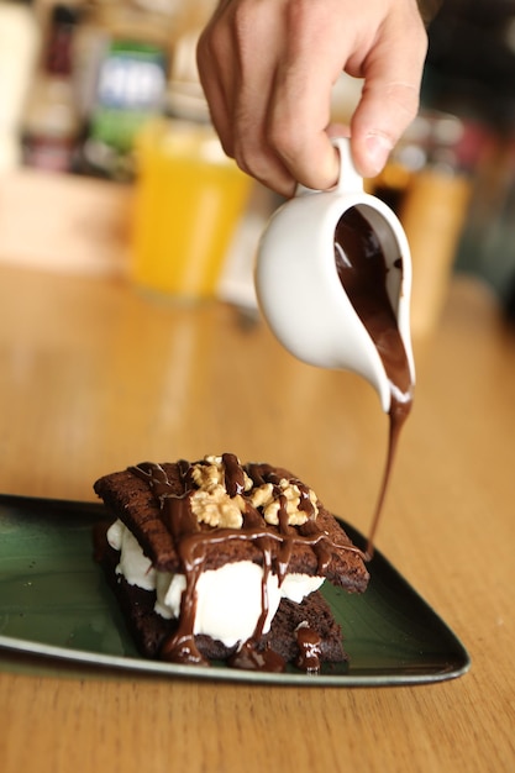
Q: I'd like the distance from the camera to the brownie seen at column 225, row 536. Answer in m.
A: ~0.423m
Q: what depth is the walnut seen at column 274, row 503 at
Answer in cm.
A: ~44.5cm
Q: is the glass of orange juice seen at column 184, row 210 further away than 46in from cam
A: No
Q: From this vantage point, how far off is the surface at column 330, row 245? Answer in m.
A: ~0.470m
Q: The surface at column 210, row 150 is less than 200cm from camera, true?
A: Yes
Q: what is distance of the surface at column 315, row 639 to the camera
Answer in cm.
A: ~43.7cm
